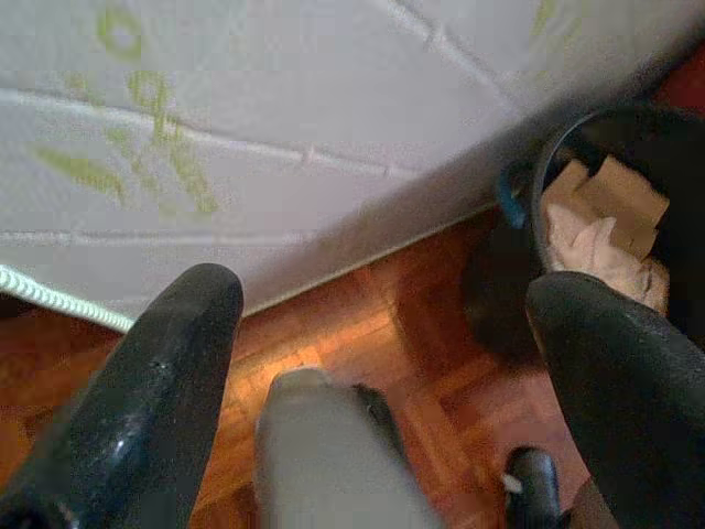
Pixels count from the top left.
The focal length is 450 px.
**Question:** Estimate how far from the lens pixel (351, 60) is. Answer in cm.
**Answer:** I'd say 22.3 cm.

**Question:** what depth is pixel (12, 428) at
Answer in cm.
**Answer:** The camera is 54.8 cm from pixel (12, 428).

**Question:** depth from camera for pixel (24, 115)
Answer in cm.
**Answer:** Roughly 16.6 cm from the viewpoint.

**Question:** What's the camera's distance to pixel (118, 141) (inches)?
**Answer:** I'd estimate 7.9 in.

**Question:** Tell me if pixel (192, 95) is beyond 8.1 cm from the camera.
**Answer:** Yep

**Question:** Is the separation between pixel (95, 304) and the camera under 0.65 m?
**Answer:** Yep

